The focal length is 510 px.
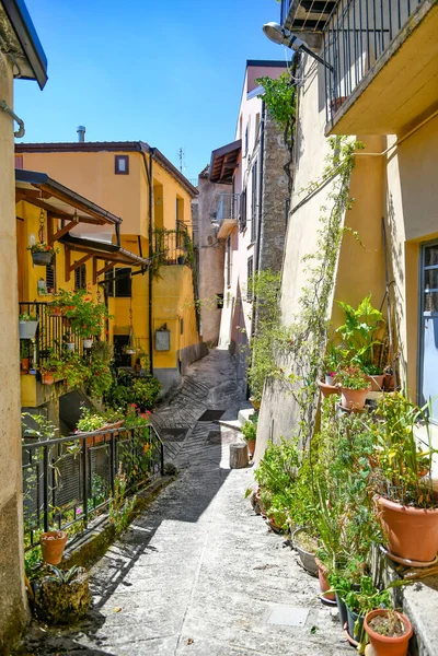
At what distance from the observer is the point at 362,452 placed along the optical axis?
3705 mm

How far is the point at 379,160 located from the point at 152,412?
39.7 feet

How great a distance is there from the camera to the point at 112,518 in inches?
225

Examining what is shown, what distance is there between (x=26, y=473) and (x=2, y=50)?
5.43 m

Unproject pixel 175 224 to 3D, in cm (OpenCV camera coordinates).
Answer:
(-179, -429, 2128)

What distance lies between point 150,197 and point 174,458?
9869 mm

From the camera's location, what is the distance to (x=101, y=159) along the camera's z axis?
17.5 m

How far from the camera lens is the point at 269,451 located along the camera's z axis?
23.8ft

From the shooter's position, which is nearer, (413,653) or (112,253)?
(413,653)

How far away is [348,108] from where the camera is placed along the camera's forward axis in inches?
184

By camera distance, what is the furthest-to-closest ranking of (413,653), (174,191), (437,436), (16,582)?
(174,191) → (437,436) → (16,582) → (413,653)

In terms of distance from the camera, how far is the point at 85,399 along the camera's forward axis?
11312 mm

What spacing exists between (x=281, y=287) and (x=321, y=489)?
5.50 metres

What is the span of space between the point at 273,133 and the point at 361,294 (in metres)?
8.92

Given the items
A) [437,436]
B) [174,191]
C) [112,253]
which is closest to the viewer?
[437,436]

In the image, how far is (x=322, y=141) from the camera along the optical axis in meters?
7.45

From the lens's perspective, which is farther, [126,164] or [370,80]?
[126,164]

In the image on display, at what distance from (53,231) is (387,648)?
365 inches

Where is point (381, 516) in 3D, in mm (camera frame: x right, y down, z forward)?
(1087, 1263, 3430)

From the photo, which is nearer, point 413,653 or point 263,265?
point 413,653

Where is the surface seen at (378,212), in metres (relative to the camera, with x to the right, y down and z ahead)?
(1.85, -1.34, 5.95)

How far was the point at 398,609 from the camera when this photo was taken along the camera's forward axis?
3.23 metres

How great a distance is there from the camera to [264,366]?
9.20 m
